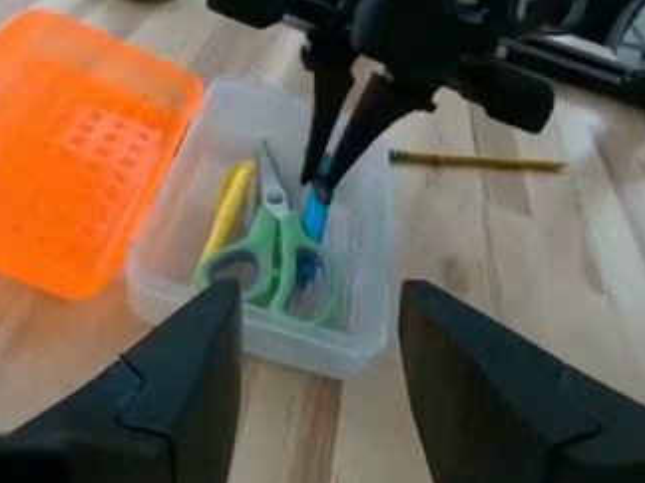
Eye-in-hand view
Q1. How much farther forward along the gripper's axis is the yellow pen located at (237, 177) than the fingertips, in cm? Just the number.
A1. 29.2

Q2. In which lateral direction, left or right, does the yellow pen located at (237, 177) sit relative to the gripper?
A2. left

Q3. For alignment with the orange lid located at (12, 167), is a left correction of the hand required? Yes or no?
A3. Yes.

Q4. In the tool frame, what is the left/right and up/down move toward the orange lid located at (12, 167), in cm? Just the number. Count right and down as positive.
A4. -16.0, 5.3

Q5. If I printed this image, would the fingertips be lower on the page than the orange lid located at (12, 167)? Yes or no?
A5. Yes.

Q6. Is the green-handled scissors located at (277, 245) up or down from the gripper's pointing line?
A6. down

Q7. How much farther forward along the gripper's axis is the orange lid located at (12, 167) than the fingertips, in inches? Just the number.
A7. 10.2

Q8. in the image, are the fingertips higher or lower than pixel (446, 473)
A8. Higher.

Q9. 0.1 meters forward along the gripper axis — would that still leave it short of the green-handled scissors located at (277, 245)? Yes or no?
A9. Yes.

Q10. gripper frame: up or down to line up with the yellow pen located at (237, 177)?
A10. down

